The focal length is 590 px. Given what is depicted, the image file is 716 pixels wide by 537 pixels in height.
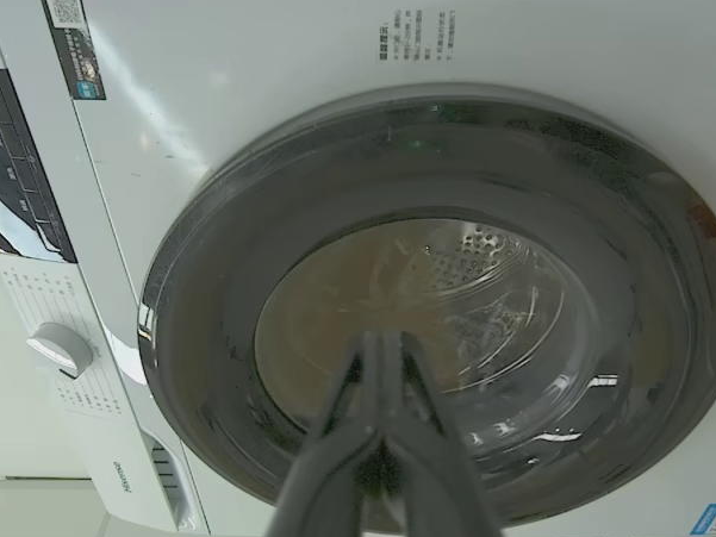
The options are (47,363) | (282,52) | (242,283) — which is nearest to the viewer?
(282,52)

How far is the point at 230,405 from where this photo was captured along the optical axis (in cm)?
52.8

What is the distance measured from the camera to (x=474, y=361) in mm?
588

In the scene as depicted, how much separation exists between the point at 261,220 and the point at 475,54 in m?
0.173

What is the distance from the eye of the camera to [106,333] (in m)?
0.520

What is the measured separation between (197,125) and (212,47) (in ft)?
0.176

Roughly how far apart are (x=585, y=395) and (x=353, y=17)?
38.8 centimetres

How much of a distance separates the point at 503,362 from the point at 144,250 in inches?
14.07

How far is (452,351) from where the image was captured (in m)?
0.575

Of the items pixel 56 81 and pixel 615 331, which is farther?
pixel 615 331

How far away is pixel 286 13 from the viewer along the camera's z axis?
36.5cm

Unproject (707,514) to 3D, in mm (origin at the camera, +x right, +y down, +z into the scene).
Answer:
(410, 290, 655)

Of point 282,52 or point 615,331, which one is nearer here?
point 282,52

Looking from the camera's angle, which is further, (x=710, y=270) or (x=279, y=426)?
(x=279, y=426)

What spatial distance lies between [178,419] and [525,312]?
33.2cm

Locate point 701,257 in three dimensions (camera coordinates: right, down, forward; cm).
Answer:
(23.9, -0.8, 40.5)

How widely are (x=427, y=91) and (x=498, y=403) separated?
364mm

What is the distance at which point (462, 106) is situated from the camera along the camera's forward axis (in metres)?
0.350

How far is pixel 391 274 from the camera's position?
52.3 cm

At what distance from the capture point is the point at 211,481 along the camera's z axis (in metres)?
0.630

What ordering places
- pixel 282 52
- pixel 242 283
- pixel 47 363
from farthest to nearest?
pixel 47 363, pixel 242 283, pixel 282 52

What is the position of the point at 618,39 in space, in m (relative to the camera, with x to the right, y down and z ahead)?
(0.159, -0.140, 0.366)

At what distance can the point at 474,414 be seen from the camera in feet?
2.013
